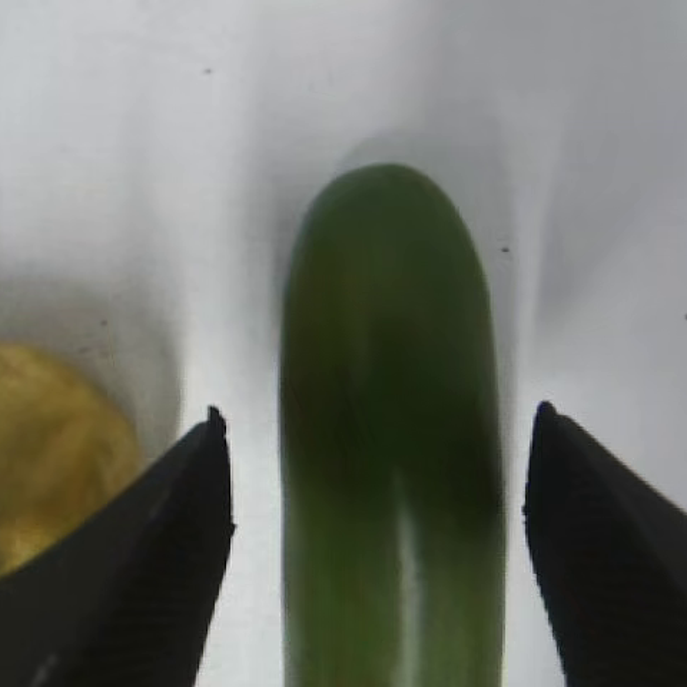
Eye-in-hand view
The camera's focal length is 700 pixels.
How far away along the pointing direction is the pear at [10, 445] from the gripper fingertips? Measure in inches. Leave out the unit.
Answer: 0.2
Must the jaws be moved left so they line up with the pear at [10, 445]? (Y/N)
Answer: Y
